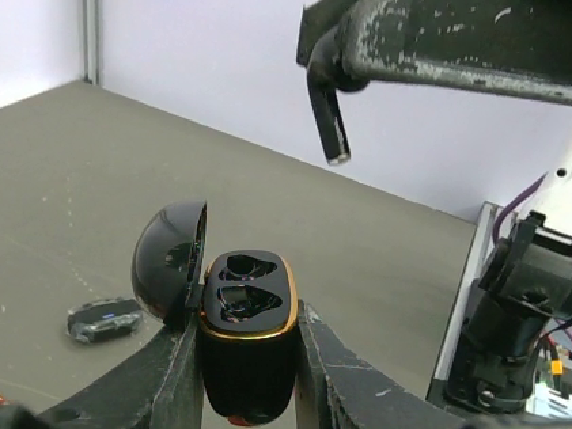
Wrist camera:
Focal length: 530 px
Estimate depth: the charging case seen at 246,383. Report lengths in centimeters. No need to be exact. around 12 cm
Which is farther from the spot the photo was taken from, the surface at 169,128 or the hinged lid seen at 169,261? the surface at 169,128
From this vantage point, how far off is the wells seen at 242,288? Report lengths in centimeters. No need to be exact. around 13 cm
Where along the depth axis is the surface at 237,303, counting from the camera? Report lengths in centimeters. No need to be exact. around 12 cm
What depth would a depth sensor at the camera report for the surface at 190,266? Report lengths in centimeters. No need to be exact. around 12 cm
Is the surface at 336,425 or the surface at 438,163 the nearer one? the surface at 336,425
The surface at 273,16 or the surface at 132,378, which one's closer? the surface at 132,378
